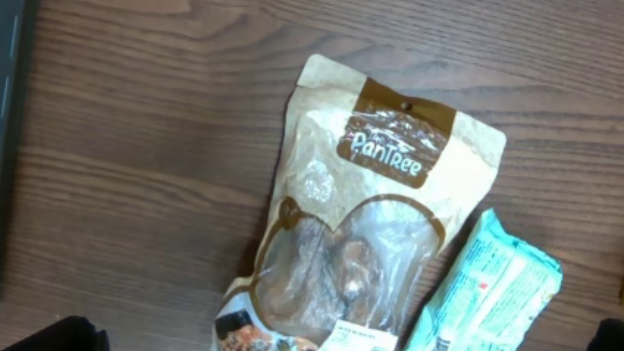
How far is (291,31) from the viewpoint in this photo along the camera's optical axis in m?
0.34

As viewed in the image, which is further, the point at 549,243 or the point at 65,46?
the point at 549,243

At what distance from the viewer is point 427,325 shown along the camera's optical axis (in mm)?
344

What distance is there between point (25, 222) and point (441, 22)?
332mm

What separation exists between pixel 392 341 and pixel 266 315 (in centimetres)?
9.0

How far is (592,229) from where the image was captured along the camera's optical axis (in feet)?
1.18

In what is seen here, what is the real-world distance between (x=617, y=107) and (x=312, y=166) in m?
0.24

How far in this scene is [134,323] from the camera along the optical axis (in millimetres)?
356

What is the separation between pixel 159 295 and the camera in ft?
1.16

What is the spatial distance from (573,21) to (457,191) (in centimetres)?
15.6

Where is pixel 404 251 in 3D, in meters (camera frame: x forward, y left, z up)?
(0.337, -0.066, -0.054)

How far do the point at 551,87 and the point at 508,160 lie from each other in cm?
6.4

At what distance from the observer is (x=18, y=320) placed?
13.92 inches

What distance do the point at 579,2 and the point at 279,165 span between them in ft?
0.83

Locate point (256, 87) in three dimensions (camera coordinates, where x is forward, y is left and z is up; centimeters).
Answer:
(34.3, 4.0, 6.3)

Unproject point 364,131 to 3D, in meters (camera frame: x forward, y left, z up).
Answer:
(0.330, -0.037, 0.030)

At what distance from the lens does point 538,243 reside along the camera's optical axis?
360mm

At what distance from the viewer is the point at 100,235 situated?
349 mm

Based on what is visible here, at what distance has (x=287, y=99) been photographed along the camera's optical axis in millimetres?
344
